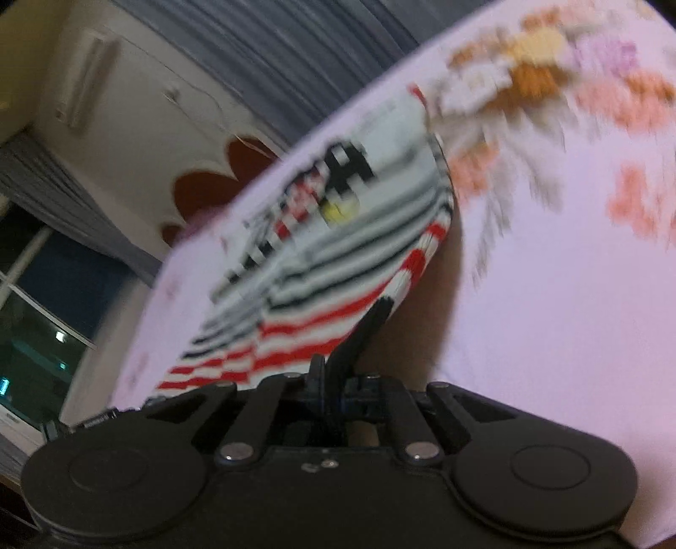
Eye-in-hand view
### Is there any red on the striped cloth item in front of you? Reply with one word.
Yes

### Estimate the true distance between the pink floral bedsheet at (571, 254) and point (435, 320). In cm, please. A rough figure will do. Return JSON.
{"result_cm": 8}

### what is the distance from camera to point (398, 22) minus the distance to the pink floral bedsheet at (571, 254)
In cm, please. A rough figure will do. Return JSON.
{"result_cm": 96}

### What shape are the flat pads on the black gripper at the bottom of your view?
Round, like discs

### Now find how far point (64, 308) is from point (562, 329). In cm, please. A rough figure will do. Return JSON.
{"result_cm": 258}

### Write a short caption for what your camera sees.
Striped garment on a floral bedsheet

